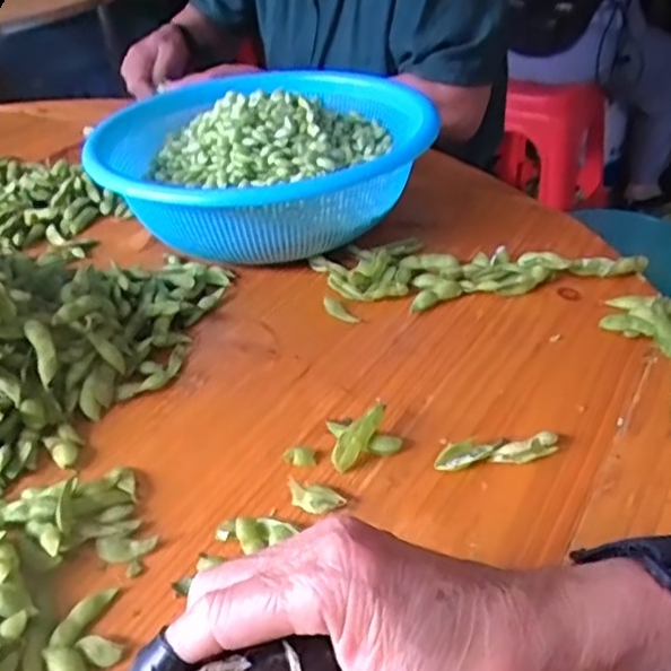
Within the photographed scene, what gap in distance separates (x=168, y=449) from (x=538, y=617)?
25.1 cm

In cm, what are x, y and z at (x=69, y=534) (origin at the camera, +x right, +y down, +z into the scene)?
(-13.2, 9.9, 34.7)

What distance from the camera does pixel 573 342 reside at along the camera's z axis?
46.7 centimetres

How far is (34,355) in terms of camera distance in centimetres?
42.0

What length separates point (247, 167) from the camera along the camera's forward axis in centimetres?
57.5

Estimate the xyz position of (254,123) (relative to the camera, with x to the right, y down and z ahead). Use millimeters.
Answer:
(-68, -179, 591)

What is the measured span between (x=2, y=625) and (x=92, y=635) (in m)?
0.038

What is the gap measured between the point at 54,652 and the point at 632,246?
199.3cm

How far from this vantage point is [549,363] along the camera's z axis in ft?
1.484

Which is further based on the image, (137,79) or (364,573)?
(137,79)

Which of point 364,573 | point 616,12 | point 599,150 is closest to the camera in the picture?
point 364,573

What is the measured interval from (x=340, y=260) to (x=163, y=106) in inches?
9.06

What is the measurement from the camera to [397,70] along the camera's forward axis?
2.637ft

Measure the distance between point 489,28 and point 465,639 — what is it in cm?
68.2

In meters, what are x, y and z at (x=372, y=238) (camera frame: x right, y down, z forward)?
(0.033, -0.088, 0.636)

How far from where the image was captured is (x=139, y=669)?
0.222 metres

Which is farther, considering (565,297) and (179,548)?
(565,297)

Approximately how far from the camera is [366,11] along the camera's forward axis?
80.1cm

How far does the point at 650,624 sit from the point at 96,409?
1.072ft

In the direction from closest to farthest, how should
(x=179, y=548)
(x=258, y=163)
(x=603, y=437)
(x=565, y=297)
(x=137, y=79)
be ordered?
(x=179, y=548)
(x=603, y=437)
(x=565, y=297)
(x=258, y=163)
(x=137, y=79)

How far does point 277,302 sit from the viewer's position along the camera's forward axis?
1.718 feet

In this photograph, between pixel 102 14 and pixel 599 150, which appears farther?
pixel 599 150

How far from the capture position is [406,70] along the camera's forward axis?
782 mm
